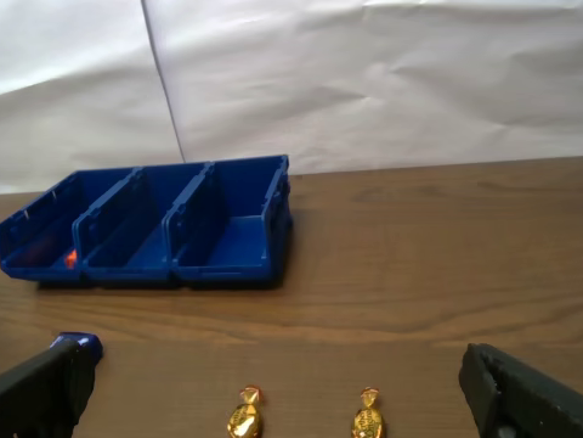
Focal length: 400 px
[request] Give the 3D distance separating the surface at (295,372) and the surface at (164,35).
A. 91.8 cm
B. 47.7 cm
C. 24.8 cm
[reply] B.
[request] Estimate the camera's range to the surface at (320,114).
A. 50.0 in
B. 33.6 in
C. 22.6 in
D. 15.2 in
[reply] C.
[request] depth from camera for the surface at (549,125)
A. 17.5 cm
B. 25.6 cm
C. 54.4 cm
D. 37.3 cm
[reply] C.
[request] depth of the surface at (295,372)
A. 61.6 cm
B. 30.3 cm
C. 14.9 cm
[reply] B.
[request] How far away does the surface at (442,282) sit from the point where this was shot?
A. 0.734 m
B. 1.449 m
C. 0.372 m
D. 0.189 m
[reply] C.
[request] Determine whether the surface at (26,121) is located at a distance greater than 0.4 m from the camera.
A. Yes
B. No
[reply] A.
